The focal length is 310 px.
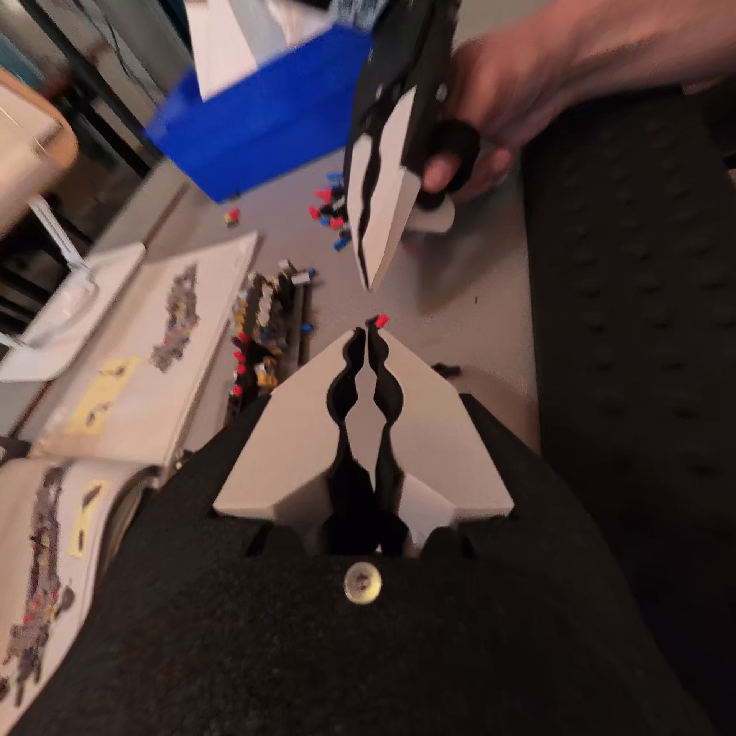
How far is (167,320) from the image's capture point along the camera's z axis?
13.07 inches

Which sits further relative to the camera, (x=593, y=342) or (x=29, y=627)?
(x=29, y=627)

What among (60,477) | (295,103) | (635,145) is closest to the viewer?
(635,145)

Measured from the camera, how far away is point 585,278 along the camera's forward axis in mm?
166

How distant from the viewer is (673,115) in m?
0.198

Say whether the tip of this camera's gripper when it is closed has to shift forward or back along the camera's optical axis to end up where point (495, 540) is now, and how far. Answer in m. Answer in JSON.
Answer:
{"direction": "back", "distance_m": 0.093}

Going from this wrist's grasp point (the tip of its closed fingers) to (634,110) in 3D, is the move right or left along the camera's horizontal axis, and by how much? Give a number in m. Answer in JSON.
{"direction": "right", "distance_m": 0.184}

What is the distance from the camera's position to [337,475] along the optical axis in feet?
0.239

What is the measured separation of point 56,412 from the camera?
31.7 cm

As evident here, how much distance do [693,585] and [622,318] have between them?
0.108 metres

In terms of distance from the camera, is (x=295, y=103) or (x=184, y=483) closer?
(x=184, y=483)

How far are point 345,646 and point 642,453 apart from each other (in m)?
0.138

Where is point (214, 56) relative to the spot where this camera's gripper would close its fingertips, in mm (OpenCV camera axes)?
(-208, -409, 267)

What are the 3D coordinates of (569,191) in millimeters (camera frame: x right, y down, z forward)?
(130, -114, 200)

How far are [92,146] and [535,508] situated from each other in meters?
4.636

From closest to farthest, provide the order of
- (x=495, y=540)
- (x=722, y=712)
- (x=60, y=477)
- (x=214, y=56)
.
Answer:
(x=495, y=540) → (x=722, y=712) → (x=60, y=477) → (x=214, y=56)

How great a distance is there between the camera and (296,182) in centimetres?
38.6

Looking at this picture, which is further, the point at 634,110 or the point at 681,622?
the point at 634,110

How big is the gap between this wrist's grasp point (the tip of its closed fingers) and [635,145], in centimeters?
21.9

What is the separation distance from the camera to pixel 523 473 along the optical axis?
0.237 ft

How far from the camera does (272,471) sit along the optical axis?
0.238 feet

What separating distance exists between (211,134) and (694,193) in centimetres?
44.3

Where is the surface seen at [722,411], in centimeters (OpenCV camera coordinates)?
(13.8, 1.7, 12.0)

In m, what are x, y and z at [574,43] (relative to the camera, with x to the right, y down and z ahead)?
(0.124, -0.195, 0.185)

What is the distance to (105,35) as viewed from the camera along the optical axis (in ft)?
11.015

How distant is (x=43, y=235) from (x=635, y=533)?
9.344ft

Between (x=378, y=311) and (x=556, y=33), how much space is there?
0.626 ft
